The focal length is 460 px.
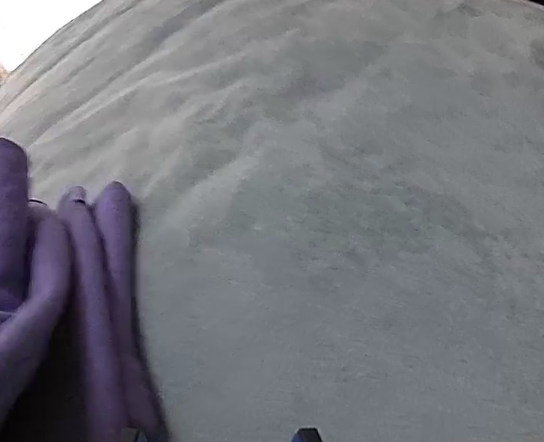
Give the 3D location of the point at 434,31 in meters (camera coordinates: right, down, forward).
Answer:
(0.114, -0.136, 0.287)

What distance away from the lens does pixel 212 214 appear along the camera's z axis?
255 mm

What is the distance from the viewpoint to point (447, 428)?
0.389 ft

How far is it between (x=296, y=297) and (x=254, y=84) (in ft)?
0.68

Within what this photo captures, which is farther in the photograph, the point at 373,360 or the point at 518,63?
the point at 518,63

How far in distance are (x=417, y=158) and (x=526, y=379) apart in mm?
117

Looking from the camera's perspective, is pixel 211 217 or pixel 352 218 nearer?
pixel 352 218

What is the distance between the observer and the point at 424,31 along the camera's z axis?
0.959ft

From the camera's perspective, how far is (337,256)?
18.8cm

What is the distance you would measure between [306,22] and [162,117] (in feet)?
0.50

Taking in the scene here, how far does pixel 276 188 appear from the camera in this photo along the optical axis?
0.24m

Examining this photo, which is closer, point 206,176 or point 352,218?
point 352,218

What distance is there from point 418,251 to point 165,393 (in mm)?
121

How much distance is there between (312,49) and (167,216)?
17.4 cm

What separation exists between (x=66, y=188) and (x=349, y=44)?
27.0 centimetres

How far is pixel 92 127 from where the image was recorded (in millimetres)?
461

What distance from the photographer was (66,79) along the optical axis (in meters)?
0.66

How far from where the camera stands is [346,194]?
0.696 feet

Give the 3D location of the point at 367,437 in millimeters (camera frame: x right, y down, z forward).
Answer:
(31, 66, 129)

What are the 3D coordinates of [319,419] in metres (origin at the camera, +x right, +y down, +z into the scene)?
(0.017, 0.065, 0.142)

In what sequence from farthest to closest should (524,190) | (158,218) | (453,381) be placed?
(158,218), (524,190), (453,381)

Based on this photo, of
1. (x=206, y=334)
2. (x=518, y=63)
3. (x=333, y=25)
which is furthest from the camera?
(x=333, y=25)

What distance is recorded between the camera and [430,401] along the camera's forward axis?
12.8cm
